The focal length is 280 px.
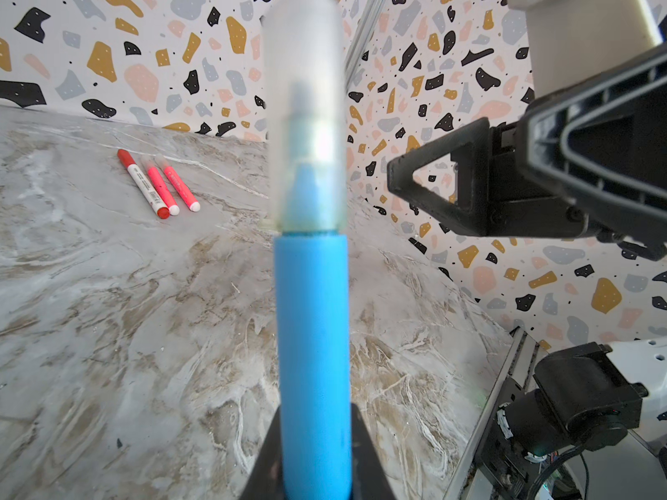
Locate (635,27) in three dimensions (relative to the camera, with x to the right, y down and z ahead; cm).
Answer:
(12.8, -8.9, 13.0)

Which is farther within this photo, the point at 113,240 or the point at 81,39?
the point at 81,39

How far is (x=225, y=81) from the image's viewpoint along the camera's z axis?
629 mm

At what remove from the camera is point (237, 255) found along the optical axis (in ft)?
1.310

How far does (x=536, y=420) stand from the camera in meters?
0.349

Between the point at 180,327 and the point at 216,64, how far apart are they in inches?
21.42

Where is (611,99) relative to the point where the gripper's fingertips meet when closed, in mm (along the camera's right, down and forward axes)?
(96, -101, 7)

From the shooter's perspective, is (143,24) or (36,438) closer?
(36,438)

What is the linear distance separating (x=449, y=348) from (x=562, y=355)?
158 millimetres

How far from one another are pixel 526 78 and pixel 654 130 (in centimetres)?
63.3

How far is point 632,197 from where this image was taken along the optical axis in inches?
3.97

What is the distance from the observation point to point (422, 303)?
535 mm

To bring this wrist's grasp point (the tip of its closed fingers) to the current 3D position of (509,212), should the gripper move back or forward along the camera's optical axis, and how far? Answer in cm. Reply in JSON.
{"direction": "forward", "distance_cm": 8.1}

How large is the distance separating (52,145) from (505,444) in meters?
0.720

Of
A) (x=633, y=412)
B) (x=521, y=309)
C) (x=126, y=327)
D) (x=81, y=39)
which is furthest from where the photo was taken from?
(x=521, y=309)

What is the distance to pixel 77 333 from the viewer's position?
23.6 cm

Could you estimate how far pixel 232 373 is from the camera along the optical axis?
27.6cm

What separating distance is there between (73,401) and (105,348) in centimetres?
4.5

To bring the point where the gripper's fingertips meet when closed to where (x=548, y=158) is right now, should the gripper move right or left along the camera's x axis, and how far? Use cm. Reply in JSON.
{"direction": "right", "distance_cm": 7.3}

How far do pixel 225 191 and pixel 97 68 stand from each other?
282 millimetres

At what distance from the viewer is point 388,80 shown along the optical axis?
2.540 ft

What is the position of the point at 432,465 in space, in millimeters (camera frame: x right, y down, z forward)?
(109, 223, 307)

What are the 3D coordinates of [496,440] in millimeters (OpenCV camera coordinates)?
(211, 232, 364)

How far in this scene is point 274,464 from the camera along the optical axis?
6.5cm

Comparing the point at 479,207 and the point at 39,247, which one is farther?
the point at 39,247

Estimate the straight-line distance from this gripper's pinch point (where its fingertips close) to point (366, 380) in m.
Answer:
0.275

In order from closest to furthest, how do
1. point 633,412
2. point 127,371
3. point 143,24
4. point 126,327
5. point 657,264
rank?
1. point 127,371
2. point 126,327
3. point 633,412
4. point 143,24
5. point 657,264
